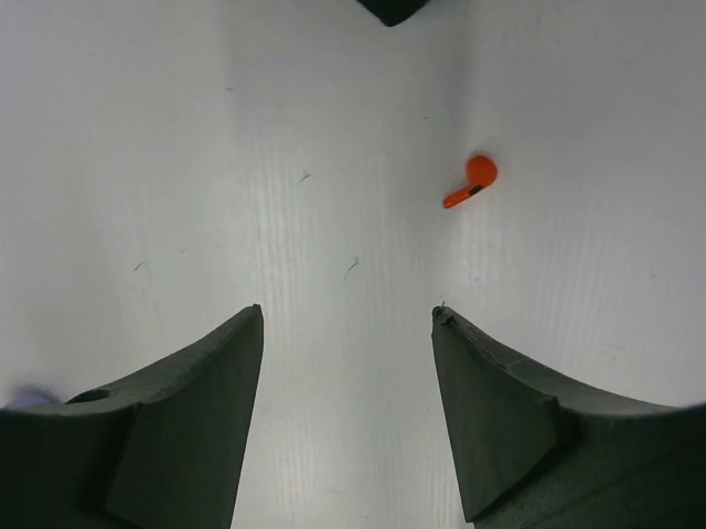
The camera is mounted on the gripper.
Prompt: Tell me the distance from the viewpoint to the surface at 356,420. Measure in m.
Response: 0.291

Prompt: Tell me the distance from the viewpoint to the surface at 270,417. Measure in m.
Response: 0.301

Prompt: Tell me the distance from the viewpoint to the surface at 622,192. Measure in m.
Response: 0.219

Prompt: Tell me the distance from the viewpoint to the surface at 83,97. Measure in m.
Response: 0.242

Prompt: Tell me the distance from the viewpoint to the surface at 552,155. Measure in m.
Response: 0.218

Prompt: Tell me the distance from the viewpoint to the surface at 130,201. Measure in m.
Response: 0.259

